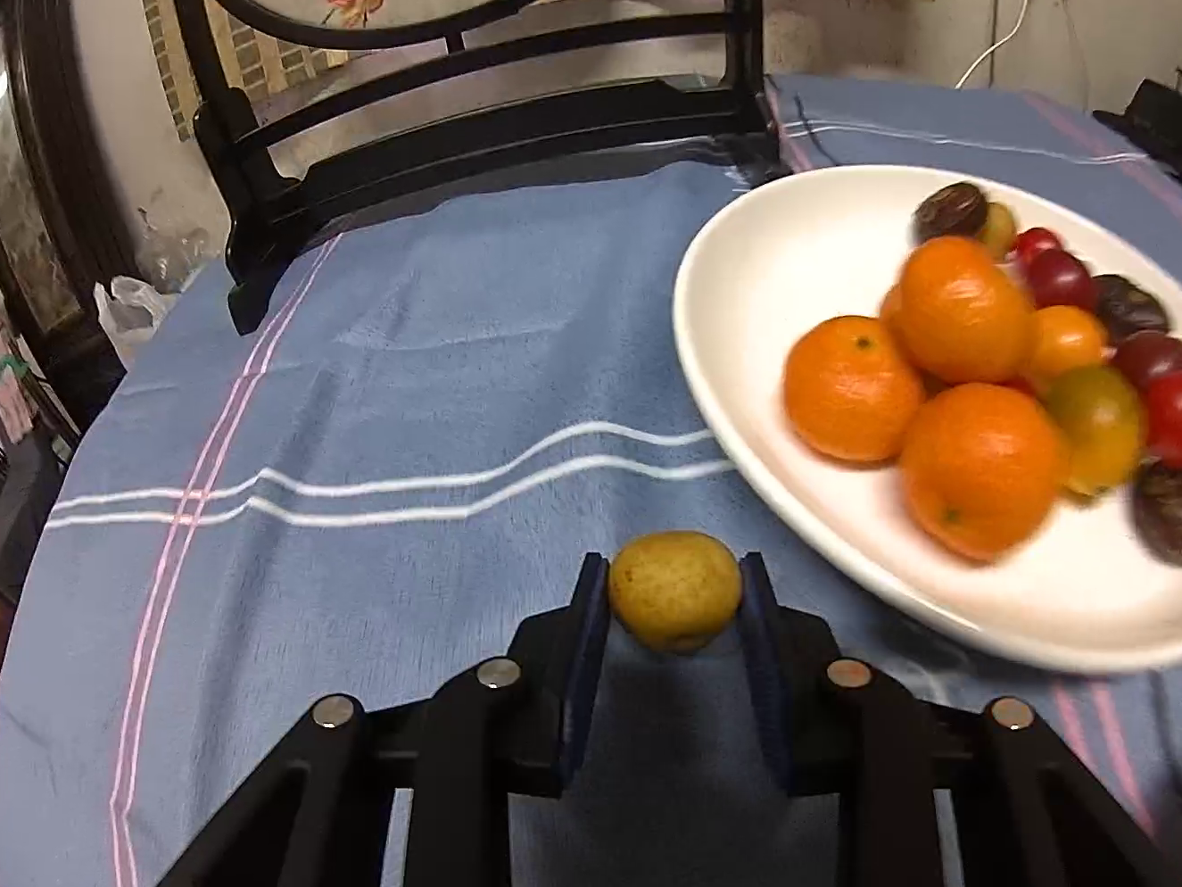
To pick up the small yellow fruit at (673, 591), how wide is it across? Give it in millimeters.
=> around 28 mm
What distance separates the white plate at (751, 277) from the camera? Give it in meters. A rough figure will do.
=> around 0.21 m
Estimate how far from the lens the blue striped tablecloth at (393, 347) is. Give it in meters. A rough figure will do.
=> around 0.22 m
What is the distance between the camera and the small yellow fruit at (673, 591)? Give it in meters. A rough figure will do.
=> around 0.11 m
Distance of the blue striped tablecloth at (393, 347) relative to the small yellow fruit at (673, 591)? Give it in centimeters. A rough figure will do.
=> around 19 cm
